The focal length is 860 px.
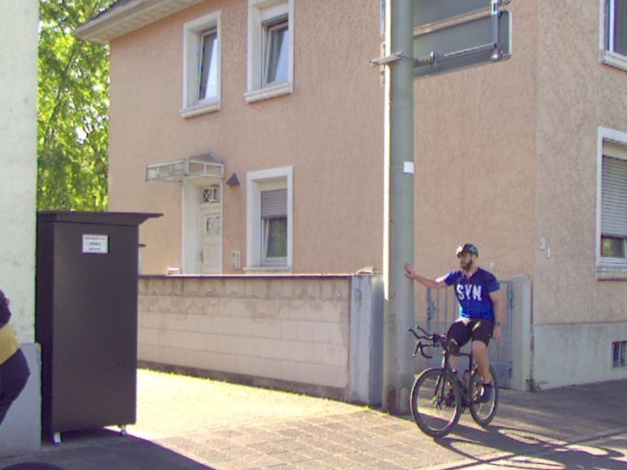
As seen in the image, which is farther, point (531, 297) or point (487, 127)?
point (487, 127)

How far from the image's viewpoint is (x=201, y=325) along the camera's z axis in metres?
12.3

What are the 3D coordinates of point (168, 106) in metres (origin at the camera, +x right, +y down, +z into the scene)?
(-3.22, -2.73, 19.04)

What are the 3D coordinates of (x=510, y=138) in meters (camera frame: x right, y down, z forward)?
(2.82, -1.34, 12.80)

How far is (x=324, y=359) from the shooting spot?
1045 centimetres

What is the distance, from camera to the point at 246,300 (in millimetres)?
11537

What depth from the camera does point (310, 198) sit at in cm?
1571

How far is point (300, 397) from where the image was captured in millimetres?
10031

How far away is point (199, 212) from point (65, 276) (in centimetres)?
1131

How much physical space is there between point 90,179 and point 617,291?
1976 cm

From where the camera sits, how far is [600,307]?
13575mm

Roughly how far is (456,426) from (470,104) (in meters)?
5.85

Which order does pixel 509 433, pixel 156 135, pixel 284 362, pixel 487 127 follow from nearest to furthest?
pixel 509 433, pixel 284 362, pixel 487 127, pixel 156 135

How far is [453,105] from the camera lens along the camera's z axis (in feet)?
44.3

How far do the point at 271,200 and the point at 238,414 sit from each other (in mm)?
8296

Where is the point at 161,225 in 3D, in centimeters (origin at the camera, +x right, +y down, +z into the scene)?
(-342, -22, 1914)

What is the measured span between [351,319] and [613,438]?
306cm

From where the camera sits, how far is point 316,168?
15.6 meters

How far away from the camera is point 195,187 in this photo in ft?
60.9

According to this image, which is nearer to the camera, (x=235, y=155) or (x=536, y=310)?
(x=536, y=310)

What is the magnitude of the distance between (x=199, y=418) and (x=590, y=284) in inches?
285

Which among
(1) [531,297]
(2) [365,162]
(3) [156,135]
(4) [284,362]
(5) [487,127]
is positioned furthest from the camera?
(3) [156,135]
